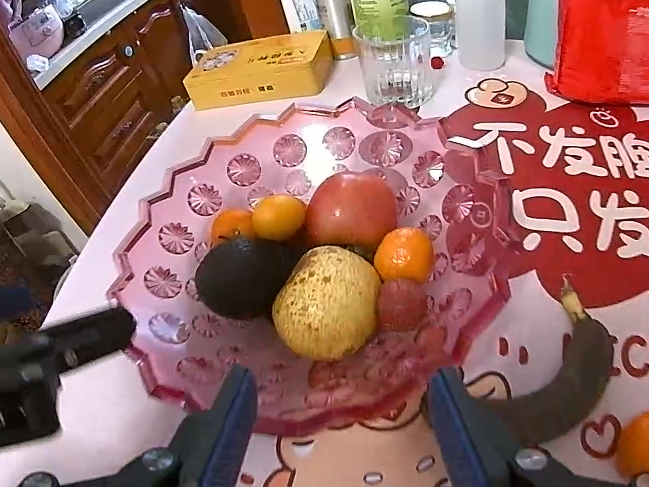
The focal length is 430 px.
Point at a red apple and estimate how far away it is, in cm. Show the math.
Location: (352, 209)
Edges: (308, 203), (398, 217)
Apparent span = sqrt((398 - 308)**2 + (217 - 203)**2) = 91 px
Real span ~ 6.2 cm
Depth = focal length * real span / apparent span = 430 * 6.2 / 91 = 29.3 cm
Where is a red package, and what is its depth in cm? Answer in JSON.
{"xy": [647, 24], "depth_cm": 30.6}
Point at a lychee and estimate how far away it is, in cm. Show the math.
Location: (402, 304)
Edges: (401, 279), (404, 331)
Apparent span = sqrt((404 - 401)**2 + (331 - 279)**2) = 52 px
Real span ~ 3.0 cm
Depth = focal length * real span / apparent span = 430 * 3.0 / 52 = 24.8 cm
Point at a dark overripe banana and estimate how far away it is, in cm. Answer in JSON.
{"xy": [571, 379], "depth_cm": 21.7}
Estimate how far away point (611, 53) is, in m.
0.342
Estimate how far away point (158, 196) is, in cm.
32.1
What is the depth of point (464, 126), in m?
0.407
